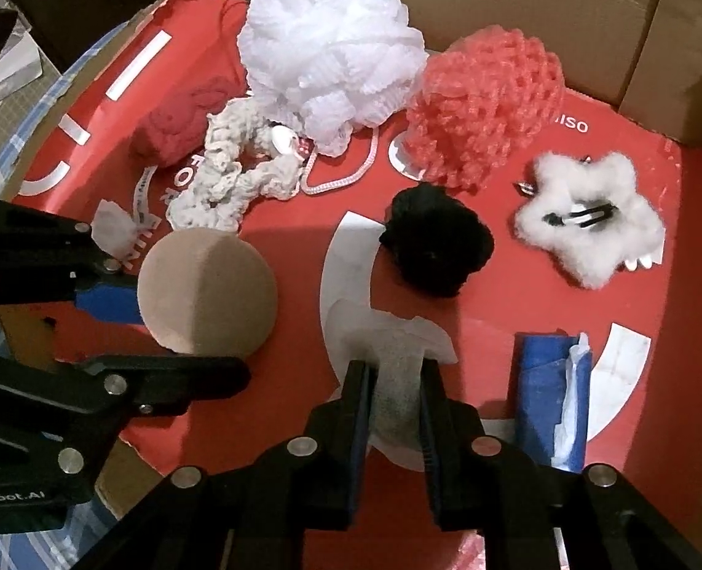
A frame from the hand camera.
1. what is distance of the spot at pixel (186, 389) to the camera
Approximately 0.11m.
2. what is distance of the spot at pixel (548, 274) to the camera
Approximately 0.13m.
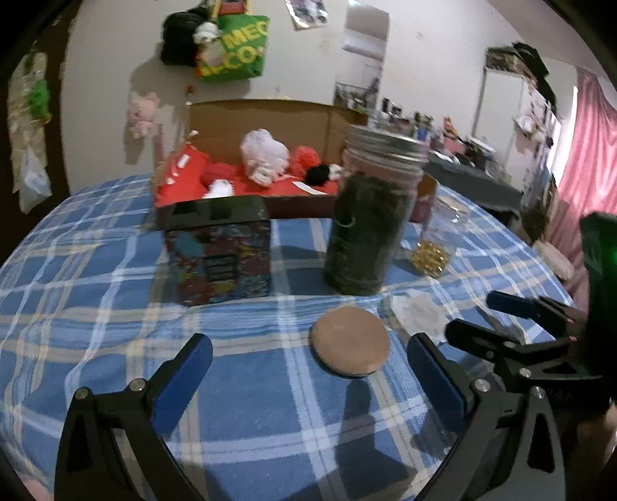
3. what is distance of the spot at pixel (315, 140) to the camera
Approximately 0.45m.
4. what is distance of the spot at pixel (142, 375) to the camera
Approximately 0.11m.
